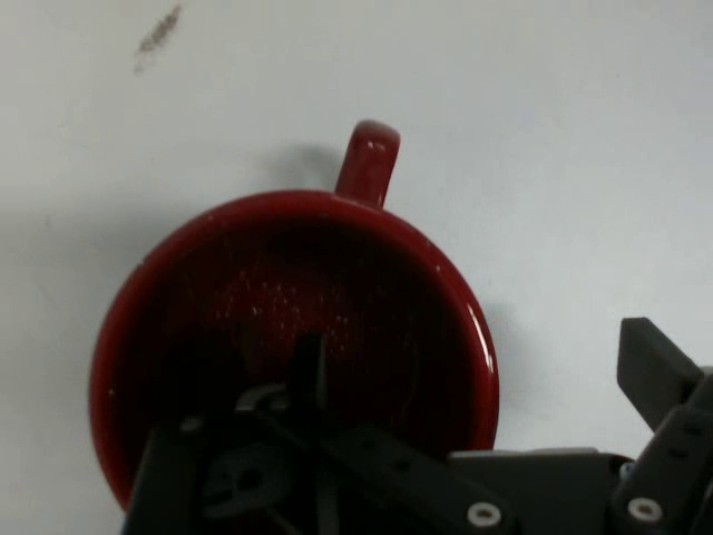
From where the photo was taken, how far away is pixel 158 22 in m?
0.23

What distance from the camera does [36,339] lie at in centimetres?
23.1

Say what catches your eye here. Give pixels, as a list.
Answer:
- red mug (292,336)

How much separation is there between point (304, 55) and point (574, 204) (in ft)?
0.36

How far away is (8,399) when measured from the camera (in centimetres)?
23.0

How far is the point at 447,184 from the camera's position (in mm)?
241

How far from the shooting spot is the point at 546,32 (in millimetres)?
242

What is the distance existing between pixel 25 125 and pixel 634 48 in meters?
0.21

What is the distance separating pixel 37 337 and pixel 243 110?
0.10 meters

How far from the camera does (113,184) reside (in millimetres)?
234

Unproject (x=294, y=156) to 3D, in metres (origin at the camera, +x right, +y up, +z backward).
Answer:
(-0.022, 0.039, -0.237)

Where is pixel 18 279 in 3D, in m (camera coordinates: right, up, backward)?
(-0.115, -0.004, -0.231)

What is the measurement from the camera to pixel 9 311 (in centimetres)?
23.1

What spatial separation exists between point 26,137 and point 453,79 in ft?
0.49

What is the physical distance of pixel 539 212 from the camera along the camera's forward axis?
0.24m
